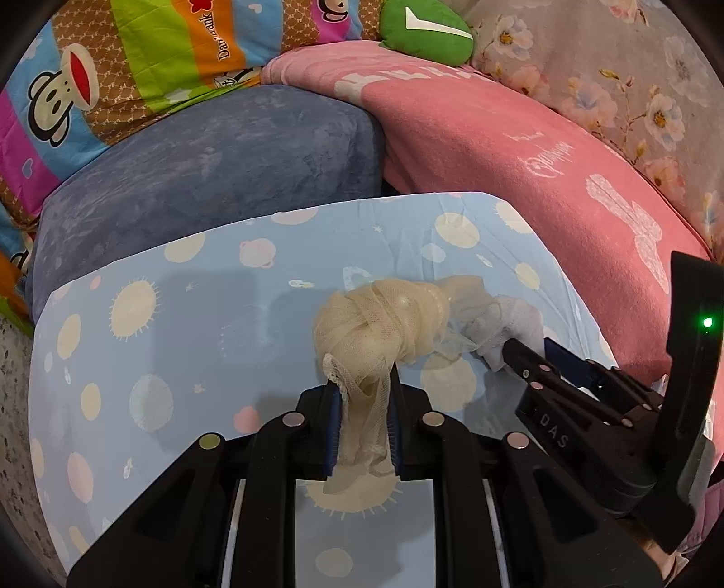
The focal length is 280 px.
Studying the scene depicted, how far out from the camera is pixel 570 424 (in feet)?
0.266

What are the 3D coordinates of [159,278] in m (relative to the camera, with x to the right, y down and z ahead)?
(-0.193, -0.015, 0.214)

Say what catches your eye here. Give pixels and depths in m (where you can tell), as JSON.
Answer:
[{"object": "striped monkey-print quilt", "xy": [113, 68]}, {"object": "floral cover", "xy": [634, 81]}, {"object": "pink blanket", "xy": [520, 158], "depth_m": 0.319}, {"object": "white wad", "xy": [520, 324], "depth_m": 0.176}, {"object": "blue dotted cloth", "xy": [180, 343], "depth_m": 0.184}, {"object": "grey-blue cushion", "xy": [203, 180], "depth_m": 0.323}]

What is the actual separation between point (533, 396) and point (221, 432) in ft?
0.613

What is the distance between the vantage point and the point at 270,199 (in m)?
0.417

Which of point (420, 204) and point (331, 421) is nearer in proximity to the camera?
point (331, 421)

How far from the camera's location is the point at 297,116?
0.435 m

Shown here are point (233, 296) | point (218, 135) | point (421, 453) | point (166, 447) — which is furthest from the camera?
point (218, 135)

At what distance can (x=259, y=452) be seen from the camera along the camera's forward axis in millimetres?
61

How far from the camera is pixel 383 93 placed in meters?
0.419

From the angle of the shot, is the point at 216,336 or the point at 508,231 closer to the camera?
the point at 216,336

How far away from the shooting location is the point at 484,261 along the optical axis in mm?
256

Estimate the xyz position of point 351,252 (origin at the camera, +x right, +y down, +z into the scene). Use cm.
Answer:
(-1.0, -3.7, 24.4)

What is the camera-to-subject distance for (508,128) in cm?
38.0

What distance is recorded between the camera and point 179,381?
0.168 m

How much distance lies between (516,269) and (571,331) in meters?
0.089

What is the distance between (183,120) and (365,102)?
41.1cm

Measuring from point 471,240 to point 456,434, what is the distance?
239 millimetres
